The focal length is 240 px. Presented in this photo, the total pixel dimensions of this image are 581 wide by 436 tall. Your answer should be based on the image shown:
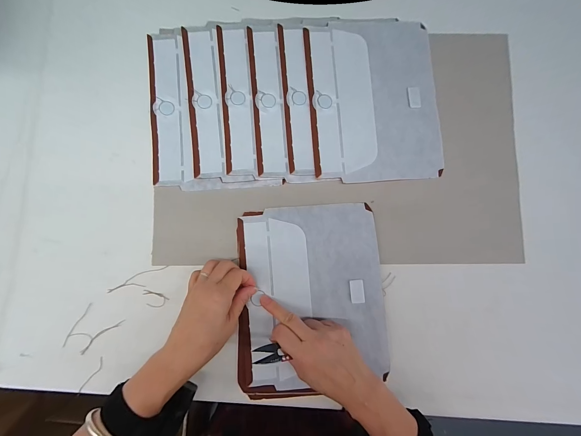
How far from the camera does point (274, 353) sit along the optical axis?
30.1 cm

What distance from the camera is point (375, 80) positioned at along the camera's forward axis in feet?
1.249

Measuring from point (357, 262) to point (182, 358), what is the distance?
0.245 m

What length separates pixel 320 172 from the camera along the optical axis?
1.192 ft

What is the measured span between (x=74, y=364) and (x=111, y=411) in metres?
0.165

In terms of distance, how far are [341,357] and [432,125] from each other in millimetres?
363

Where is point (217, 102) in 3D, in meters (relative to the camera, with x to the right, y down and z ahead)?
(-0.112, -0.176, 0.374)

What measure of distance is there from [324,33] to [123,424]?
0.553m

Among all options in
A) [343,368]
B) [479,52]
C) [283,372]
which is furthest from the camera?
[479,52]

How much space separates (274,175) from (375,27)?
0.294 metres

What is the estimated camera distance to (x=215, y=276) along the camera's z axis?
1.024 ft

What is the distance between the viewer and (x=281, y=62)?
377mm

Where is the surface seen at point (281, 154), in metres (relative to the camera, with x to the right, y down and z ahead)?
(-0.014, -0.095, 0.366)

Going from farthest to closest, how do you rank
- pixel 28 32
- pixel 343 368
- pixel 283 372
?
pixel 28 32 > pixel 283 372 > pixel 343 368

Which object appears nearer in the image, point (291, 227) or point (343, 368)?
point (343, 368)

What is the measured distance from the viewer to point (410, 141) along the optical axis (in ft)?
1.235

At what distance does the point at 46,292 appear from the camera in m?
0.359

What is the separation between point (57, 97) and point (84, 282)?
0.285m

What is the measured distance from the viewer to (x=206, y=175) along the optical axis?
0.364 m

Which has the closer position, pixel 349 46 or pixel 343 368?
pixel 343 368

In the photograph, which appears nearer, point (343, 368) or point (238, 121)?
point (343, 368)

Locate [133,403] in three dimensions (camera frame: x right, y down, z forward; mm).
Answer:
(-154, 183, 241)

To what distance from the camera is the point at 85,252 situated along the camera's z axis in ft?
1.182
